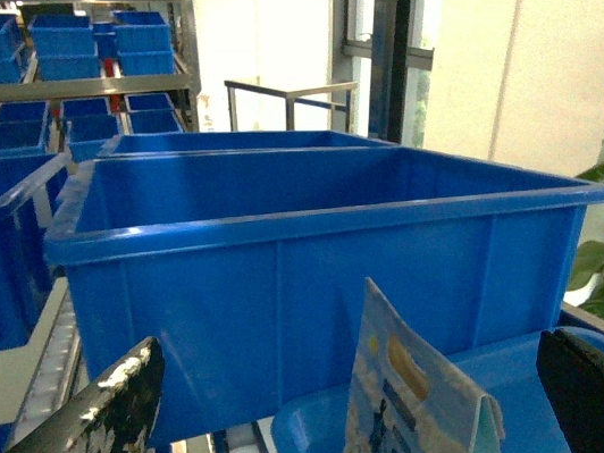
Prompt: What distance is point [246, 433] from the camera at, in metres? Round it. Use a full sentence.
Response: The depth at point [246, 433] is 0.37 m.

Prompt: what is the distance from camera to point [148, 170] minus the distance to point [533, 304]
(Unit: metres) Round it. Use a full sentence.
Response: Behind point [533, 304], at a greater camera distance, sits point [148, 170], by 0.15 m.

Prompt: Using depth, how far is point [229, 240] from point [274, 312], in metres? Round it. Use a full sentence.
Response: The actual distance between point [229, 240] and point [274, 312] is close to 0.07 m.

Prompt: what is distance of point [229, 240] to the camera
(Unit: metres) Round it. Use a full sentence.
Response: Seen from the camera, point [229, 240] lies at a depth of 0.29 m.

Prompt: Is it point [112, 431] or point [201, 202] that's closer to the camera? Use a full sentence.
Response: When point [112, 431] and point [201, 202] are compared by distance to the camera, the closer is point [112, 431].

Prompt: How far do you reckon point [201, 202] is from point [533, 304], in metres? Round it. Use a full sentence.
Response: The Euclidean distance from point [201, 202] to point [533, 304] measures 0.43 m.

Prompt: Report the depth value at point [274, 312]. (Unit: metres) Round it. Use a full sentence.
Response: The image puts point [274, 312] at a depth of 0.33 m.

Prompt: Straight-line distance, point [148, 170] to point [246, 433], in metres? Round it. Use a full sentence.
Response: As the crow flies, point [148, 170] to point [246, 433] is 0.36 m.

